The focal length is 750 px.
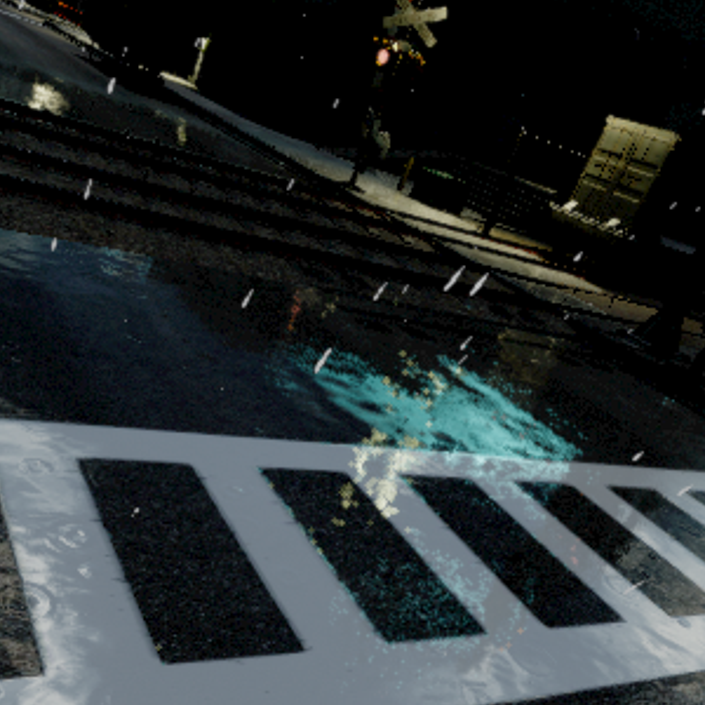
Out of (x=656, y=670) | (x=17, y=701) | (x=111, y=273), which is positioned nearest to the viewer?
(x=17, y=701)

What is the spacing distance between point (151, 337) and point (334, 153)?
27831 mm

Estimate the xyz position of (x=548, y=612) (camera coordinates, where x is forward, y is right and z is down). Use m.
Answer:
(5.25, 1.36, 1.84)

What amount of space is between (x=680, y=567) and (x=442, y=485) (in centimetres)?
225

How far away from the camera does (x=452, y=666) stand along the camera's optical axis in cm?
425

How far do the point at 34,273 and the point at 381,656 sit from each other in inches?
224

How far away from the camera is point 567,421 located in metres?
9.84

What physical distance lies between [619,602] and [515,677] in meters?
1.75

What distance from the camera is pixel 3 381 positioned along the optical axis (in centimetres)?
538

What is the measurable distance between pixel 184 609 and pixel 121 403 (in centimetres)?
238

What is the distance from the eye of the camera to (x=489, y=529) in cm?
612

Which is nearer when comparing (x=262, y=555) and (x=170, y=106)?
(x=262, y=555)

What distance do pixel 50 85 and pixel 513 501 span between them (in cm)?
2191

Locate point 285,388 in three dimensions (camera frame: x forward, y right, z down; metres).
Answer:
(7.35, -0.67, 0.39)

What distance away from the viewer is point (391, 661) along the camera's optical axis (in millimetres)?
4070

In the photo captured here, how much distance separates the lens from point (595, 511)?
24.1 ft

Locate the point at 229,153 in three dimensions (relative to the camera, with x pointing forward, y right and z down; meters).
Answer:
(23.35, -3.80, -5.76)

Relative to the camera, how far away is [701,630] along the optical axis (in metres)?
5.86

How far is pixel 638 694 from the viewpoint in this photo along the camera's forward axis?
4.71m

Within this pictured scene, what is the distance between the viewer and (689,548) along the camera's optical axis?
24.1ft

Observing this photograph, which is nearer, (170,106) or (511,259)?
(511,259)

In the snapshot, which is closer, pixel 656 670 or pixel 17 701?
pixel 17 701

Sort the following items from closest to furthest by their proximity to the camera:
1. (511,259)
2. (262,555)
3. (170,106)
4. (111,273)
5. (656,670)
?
(262,555) < (656,670) < (111,273) < (511,259) < (170,106)
